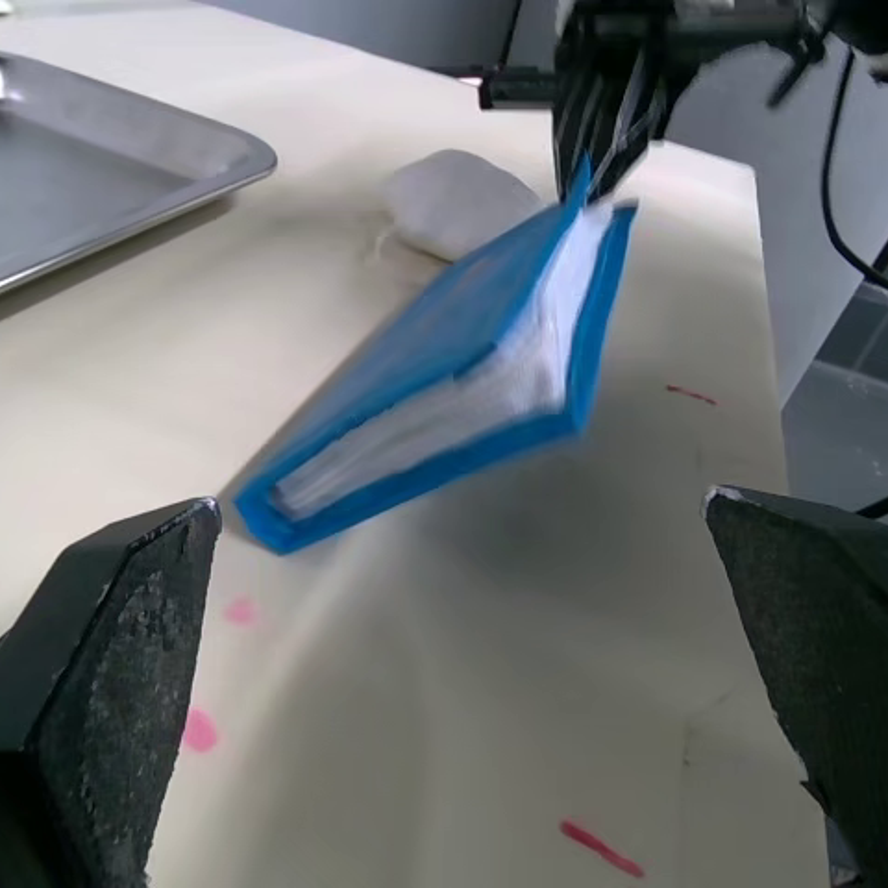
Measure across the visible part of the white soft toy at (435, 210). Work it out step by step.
True span ≈ 6.1 cm
Edge pixels: (395, 234), (502, 171)
Span in pixels = √((502 − 395)² + (234 − 171)²) = 124 px
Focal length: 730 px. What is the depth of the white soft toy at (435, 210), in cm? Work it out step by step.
Depth = focal length × true span ÷ span in pixels = 730 × 6.1 ÷ 124 = 35.9 cm
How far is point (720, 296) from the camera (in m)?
0.372
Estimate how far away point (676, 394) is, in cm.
28.0
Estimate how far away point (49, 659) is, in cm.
6.2
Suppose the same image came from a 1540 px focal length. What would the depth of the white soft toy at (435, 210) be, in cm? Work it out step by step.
Depth = focal length × true span ÷ span in pixels = 1540 × 6.1 ÷ 124 = 75.8 cm
